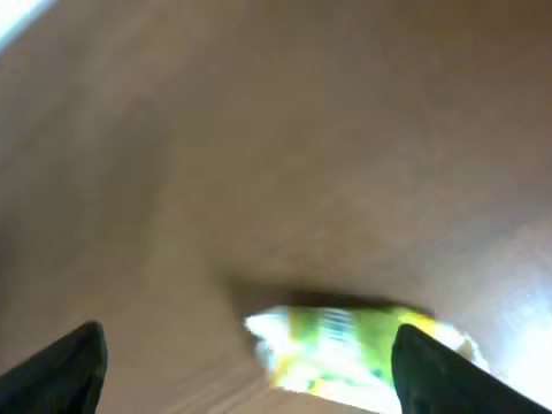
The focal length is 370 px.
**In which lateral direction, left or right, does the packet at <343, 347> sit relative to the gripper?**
right

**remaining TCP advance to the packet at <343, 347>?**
0.127 m

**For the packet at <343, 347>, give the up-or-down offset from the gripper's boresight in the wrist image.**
down: 0.131 m

